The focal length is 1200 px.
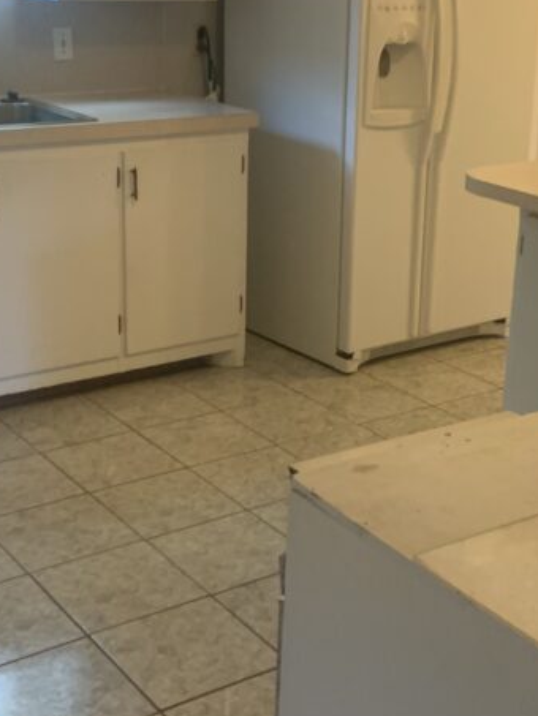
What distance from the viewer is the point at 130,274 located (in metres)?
3.79

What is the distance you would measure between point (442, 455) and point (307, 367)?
9.35 feet

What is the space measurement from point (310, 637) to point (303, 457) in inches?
84.5

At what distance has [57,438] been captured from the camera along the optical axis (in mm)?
3553

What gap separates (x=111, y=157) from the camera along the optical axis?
3.63m

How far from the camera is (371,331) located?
4.12 metres

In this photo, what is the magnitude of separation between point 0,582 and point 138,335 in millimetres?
1276

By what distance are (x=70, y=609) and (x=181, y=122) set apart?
5.50 feet

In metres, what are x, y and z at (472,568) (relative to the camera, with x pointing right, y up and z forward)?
(0.18, -0.19, 1.10)

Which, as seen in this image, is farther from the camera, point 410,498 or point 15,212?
point 15,212

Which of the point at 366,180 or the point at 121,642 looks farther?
the point at 366,180

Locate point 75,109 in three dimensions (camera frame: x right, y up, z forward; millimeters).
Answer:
(-621, 796, 3808)

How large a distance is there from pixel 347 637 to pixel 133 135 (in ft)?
8.67

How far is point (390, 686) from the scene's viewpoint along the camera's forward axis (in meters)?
1.20

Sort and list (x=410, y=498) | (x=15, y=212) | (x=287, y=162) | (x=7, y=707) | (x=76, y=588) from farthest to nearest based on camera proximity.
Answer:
(x=287, y=162) > (x=15, y=212) > (x=76, y=588) > (x=7, y=707) > (x=410, y=498)

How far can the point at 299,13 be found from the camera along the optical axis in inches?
155

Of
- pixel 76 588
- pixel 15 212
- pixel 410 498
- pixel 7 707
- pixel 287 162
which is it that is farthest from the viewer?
pixel 287 162

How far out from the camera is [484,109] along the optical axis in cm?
414

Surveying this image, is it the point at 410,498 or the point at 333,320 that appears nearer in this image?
the point at 410,498

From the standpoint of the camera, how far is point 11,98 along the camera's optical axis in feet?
12.7

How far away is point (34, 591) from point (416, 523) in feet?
5.65

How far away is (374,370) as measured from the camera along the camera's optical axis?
4181 mm

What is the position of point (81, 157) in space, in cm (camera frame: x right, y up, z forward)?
(-56, 60, 357)
